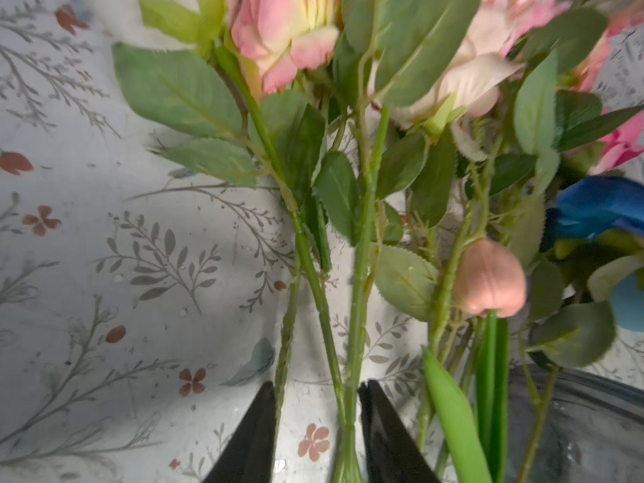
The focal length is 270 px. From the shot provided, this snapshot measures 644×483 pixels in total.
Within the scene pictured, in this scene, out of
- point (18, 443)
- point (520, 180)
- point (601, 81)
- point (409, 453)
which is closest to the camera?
point (409, 453)

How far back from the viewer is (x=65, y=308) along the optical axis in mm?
113

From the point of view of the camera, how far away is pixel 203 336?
13.0 cm

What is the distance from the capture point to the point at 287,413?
0.450 ft

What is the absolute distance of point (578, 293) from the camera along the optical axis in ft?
0.549

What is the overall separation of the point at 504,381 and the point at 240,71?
199 millimetres

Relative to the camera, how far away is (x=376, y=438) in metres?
0.074

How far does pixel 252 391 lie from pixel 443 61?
0.160 meters

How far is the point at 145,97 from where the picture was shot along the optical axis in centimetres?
11.0

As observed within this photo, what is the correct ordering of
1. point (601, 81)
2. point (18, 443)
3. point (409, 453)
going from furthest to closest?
point (601, 81)
point (18, 443)
point (409, 453)

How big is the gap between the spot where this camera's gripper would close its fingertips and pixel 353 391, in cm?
4.7

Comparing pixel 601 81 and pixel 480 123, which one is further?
pixel 601 81

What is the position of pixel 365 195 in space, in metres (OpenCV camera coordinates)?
(0.020, -0.020, 0.127)

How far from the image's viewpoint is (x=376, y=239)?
157mm

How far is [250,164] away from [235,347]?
0.085 m

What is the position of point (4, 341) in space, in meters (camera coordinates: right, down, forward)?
(-0.126, 0.037, 0.105)

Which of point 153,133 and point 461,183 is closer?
point 153,133

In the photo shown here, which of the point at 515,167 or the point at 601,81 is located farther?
the point at 601,81

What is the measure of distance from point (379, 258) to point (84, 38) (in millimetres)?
185

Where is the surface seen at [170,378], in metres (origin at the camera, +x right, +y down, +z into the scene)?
(-0.069, 0.059, 0.122)

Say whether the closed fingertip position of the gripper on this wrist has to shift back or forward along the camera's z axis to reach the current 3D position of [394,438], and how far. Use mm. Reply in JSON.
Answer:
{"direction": "back", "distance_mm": 27}

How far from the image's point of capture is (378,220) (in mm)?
156

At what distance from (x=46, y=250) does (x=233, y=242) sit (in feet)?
0.253

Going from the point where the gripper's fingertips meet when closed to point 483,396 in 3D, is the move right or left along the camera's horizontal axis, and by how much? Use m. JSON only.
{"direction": "right", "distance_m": 0.086}

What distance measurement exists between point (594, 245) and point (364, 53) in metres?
0.182

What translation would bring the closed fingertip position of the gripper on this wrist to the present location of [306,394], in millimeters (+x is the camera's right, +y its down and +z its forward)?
(-7, 25, 47)

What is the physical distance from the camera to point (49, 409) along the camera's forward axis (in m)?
0.107
